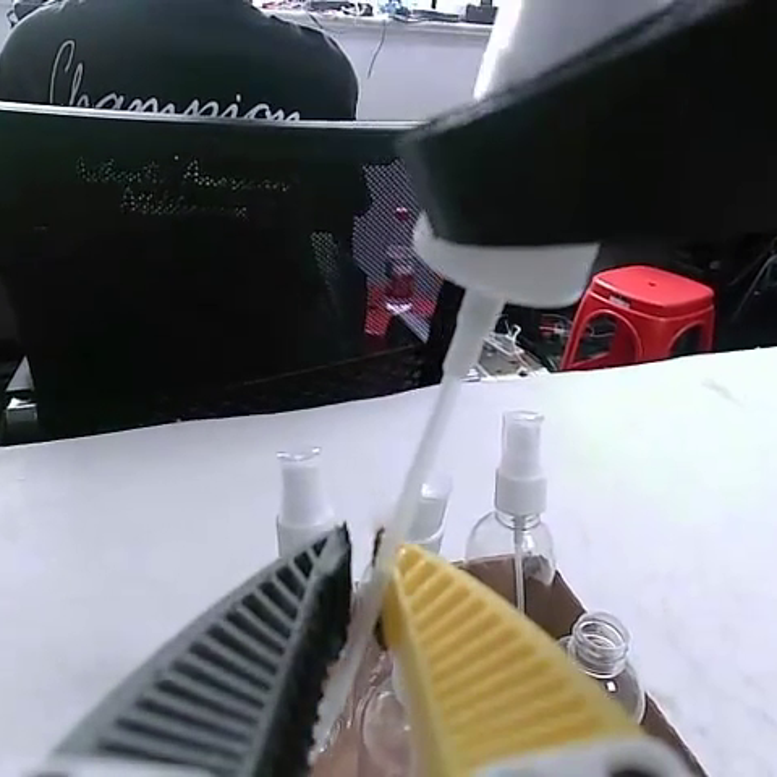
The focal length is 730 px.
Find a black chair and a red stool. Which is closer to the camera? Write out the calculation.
Black chair: pixel (164, 259), depth ≈ 63.5 cm
Red stool: pixel (638, 316), depth ≈ 170.7 cm
Depths: 63.5 < 170.7
Closer: black chair
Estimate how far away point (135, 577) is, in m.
0.42
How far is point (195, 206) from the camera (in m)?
0.61
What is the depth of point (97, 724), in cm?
8.2
